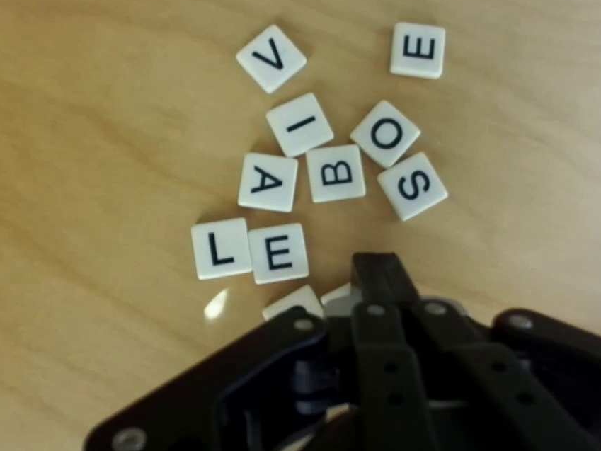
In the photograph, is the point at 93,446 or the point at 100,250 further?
the point at 100,250

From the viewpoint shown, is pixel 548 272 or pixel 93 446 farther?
pixel 548 272

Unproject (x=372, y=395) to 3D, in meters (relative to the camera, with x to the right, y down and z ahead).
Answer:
(0.012, 0.029, 0.090)

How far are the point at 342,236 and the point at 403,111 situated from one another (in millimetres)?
51

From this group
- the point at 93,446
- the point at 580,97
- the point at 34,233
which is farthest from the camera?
the point at 580,97

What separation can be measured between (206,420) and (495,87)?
0.161 metres

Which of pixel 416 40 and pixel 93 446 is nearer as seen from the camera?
pixel 93 446

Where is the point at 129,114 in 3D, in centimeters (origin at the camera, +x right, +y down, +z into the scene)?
(-6.0, -3.9, 18.1)

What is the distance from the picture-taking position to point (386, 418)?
8.3 centimetres

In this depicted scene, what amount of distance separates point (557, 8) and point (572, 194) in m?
0.071

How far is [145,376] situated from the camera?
171mm

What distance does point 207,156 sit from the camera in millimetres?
182

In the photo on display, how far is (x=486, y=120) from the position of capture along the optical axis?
0.192 metres

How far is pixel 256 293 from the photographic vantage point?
0.177 metres

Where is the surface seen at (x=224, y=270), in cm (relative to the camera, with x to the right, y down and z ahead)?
(-2.5, 1.5, 17.3)

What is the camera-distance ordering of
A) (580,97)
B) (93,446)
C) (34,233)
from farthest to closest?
(580,97), (34,233), (93,446)

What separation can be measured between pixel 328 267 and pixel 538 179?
8.3cm

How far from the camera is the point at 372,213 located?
184mm

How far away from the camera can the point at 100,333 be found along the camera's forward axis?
0.172 metres

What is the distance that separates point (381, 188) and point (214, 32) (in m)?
0.083

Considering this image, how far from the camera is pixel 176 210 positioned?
0.586ft

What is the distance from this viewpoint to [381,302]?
0.133 metres

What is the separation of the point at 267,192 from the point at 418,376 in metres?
0.095
